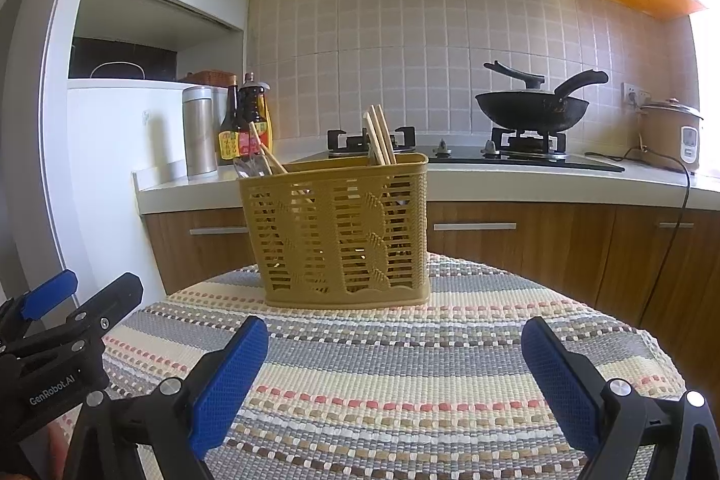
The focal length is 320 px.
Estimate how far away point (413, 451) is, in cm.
16.3
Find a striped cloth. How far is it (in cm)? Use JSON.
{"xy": [396, 436], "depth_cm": 17.4}
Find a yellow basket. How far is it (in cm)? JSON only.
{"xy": [336, 229], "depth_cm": 28.8}
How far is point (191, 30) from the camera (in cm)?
73.1
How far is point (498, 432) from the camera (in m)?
0.169
